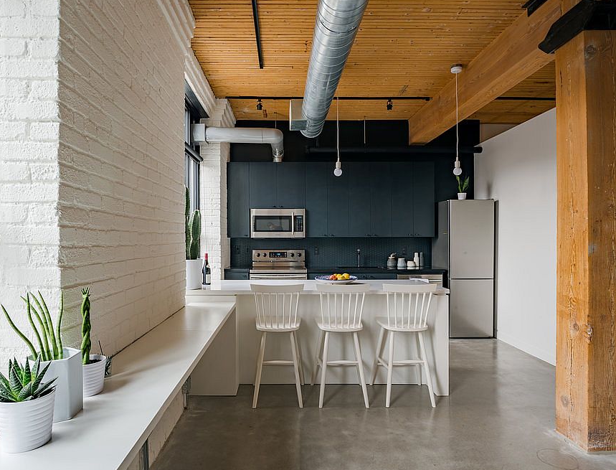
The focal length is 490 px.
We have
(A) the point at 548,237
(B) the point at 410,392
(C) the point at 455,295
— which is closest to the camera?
(B) the point at 410,392

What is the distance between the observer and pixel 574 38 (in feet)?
9.97

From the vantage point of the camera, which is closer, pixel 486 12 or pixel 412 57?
pixel 486 12

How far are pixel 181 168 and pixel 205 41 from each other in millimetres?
1268

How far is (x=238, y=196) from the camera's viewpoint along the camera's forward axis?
7068 mm

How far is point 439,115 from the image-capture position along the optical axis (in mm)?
5781

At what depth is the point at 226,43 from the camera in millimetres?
4301

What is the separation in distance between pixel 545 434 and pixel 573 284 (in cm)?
105

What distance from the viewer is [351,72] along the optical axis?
514cm

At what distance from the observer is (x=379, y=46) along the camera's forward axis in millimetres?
4394

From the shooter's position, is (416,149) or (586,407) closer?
(586,407)

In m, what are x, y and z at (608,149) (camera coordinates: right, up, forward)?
(1.77, 0.50, 2.95)

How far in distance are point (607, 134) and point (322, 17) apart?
1804 mm

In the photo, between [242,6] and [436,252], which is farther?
[436,252]

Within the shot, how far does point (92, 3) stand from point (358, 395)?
342 centimetres

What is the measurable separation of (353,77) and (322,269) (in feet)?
9.10

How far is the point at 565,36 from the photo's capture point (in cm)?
307

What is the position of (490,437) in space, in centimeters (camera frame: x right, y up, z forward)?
(121, -134, 330)

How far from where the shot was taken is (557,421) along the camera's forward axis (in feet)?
11.0

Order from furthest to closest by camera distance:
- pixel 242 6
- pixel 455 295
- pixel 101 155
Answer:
pixel 455 295 → pixel 242 6 → pixel 101 155

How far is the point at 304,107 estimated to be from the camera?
16.1 ft

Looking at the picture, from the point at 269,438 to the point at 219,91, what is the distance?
4.01m

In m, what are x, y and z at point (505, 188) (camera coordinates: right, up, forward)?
(2.54, 0.60, 6.39)
